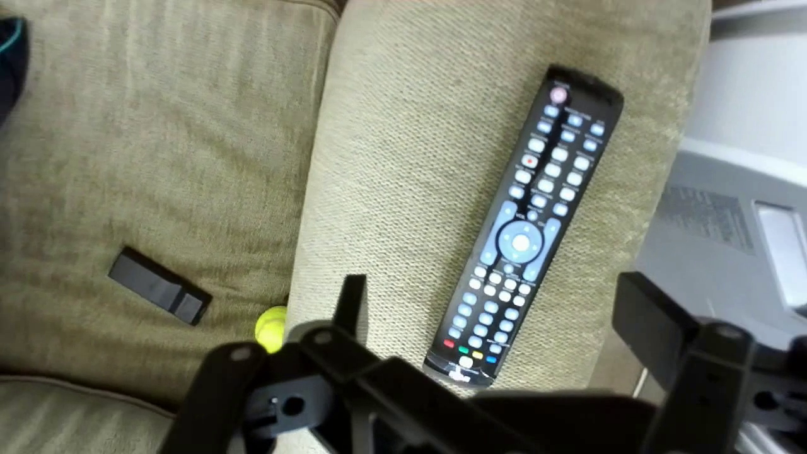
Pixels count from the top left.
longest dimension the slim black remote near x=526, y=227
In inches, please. 8.2 inches
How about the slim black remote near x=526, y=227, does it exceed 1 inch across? yep
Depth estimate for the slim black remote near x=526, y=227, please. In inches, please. 11.0 inches
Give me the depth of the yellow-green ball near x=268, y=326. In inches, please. 24.0 inches
